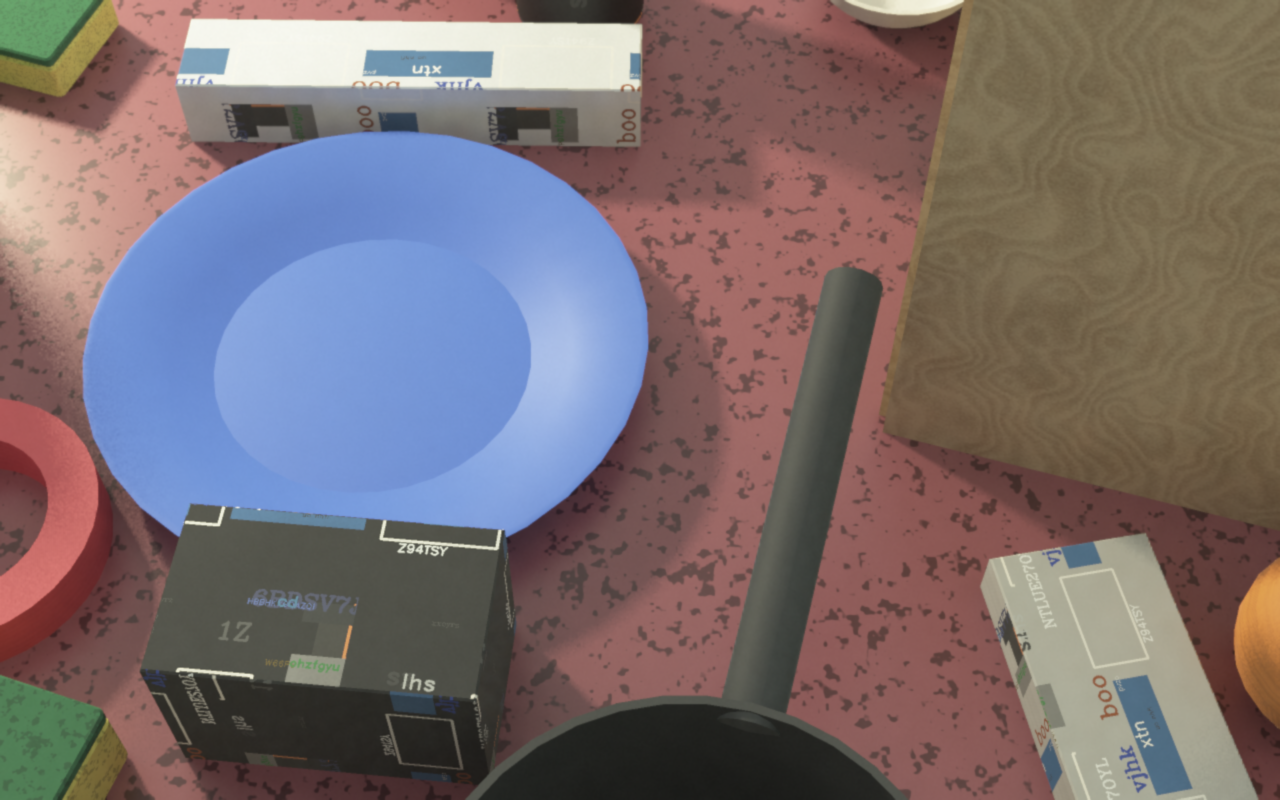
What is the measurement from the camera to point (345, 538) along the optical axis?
23.76 inches

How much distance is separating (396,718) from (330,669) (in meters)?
0.03

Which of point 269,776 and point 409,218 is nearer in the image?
point 269,776

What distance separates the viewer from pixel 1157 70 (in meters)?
0.53

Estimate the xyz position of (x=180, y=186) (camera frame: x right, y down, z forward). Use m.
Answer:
(-0.219, -0.102, 0.802)

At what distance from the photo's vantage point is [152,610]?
0.67m

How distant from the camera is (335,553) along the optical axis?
1.968ft

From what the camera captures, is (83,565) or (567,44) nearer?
(83,565)

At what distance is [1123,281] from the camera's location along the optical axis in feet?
1.98

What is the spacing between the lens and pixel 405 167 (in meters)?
0.79

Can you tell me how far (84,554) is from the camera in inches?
26.00

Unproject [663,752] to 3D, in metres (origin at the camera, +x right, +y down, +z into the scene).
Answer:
(0.008, 0.120, 0.572)

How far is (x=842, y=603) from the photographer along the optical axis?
67.2 centimetres

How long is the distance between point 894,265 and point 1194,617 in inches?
8.26

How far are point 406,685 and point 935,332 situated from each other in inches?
9.72

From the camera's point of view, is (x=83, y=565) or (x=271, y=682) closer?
(x=271, y=682)

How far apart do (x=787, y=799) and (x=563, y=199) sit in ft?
1.01
